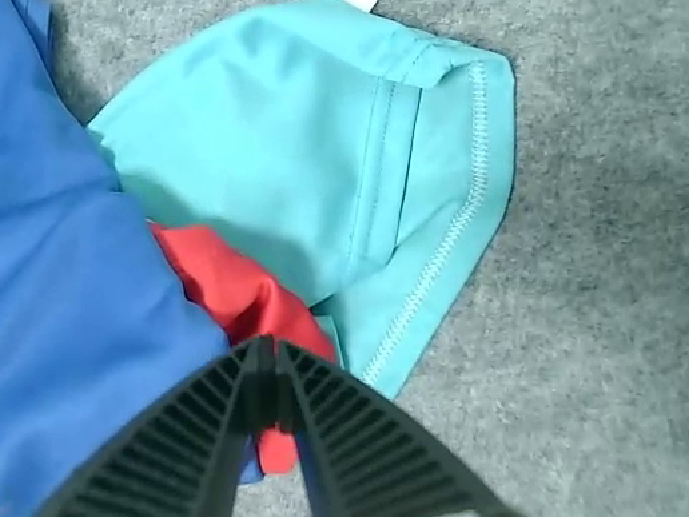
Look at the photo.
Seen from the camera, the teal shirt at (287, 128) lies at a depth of 22.0 centimeters.
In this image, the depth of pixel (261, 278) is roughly 19.6 centimeters.
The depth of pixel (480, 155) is 22.1 centimeters.
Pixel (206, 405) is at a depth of 10.9 centimeters.
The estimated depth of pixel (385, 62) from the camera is 21.5 centimeters.
